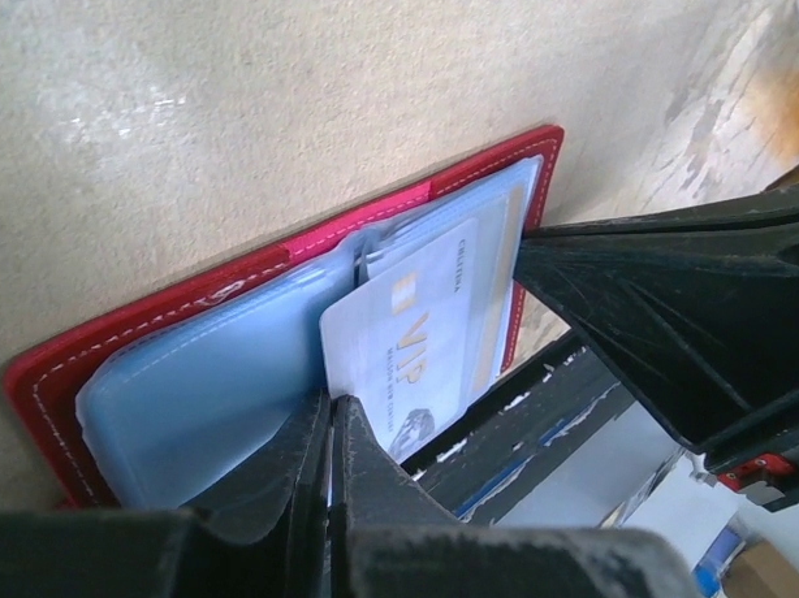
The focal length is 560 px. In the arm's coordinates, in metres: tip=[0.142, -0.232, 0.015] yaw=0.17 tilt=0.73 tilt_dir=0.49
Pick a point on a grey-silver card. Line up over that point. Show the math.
Grey-silver card: pixel (401, 341)
Where the gripper would land: (312, 385)
Error right in the picture ≈ 0.026 m
Error up in the picture ≈ 0.007 m
Picture right, in the arm's axes = (cos(yaw), sin(yaw)) = (cos(0.17), sin(0.17)) = (0.986, 0.169)
Picture up, in the arm's axes = (-sin(yaw), cos(yaw)) = (-0.169, 0.986)
Move = error right × picture right + error up × picture up = 0.026 × (0.986, 0.169) + 0.007 × (-0.169, 0.986) = (0.024, 0.011) m
New position = tip + move = (0.142, -0.232) + (0.024, 0.011) = (0.166, -0.221) m
Distance to move = √(0.024² + 0.011²) = 0.026 m
Lined up before the move (within 0.02 m)? 0.026 ≥ 0.02, so no
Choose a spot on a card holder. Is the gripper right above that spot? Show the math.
Card holder: pixel (193, 298)
Where the gripper would land: (312, 385)
Error right in the picture ≈ -0.030 m
Error up in the picture ≈ 0.044 m
Picture right, in the arm's axes = (cos(yaw), sin(yaw)) = (cos(0.17), sin(0.17)) = (0.986, 0.169)
Picture up, in the arm's axes = (-sin(yaw), cos(yaw)) = (-0.169, 0.986)
Move = error right × picture right + error up × picture up = -0.030 × (0.986, 0.169) + 0.044 × (-0.169, 0.986) = (-0.037, 0.038) m
New position = tip + move = (0.142, -0.232) + (-0.037, 0.038) = (0.105, -0.194) m
Distance to move = √((-0.037)² + 0.038²) = 0.053 m
Lined up (within 0.02 m)? 0.053 ≥ 0.02, so no
